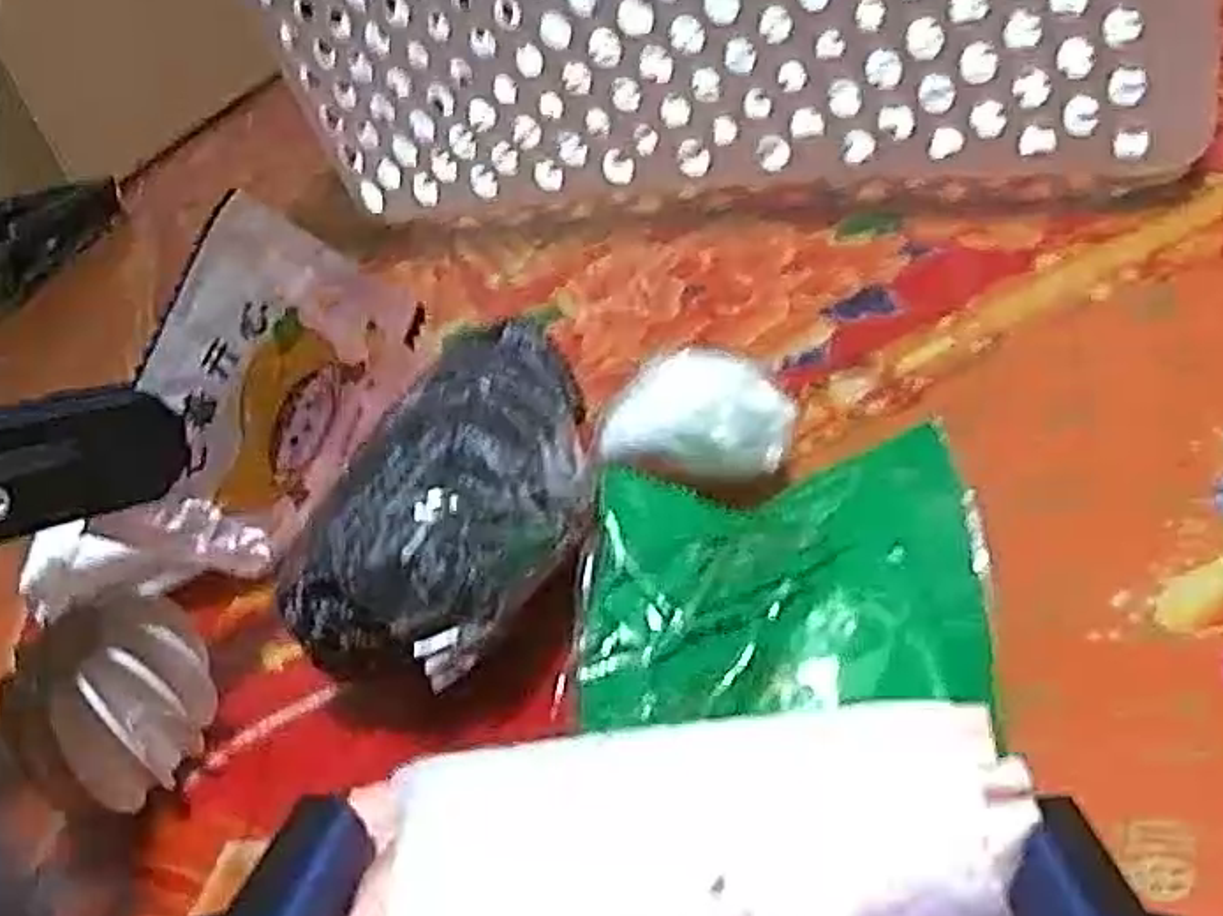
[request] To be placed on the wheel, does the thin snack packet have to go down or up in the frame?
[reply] Down.
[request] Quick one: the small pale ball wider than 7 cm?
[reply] No.
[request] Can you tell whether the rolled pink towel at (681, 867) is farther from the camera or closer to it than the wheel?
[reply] Closer.
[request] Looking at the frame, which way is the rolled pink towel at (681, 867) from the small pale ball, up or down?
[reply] Down.
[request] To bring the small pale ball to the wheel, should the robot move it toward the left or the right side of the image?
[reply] Left.
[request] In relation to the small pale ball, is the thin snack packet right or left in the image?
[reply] Left.
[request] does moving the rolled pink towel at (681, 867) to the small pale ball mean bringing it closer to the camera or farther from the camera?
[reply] Farther.
